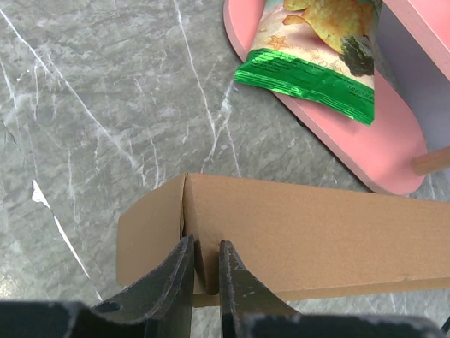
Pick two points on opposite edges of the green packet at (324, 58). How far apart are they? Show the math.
True size ≈ 14.9 cm
Edge pixels: (248, 54), (373, 62)
Size in the image = √((373 − 248)² + (62 − 54)²) = 125 px
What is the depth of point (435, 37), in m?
0.290
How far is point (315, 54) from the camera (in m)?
0.369
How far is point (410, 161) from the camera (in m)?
0.509
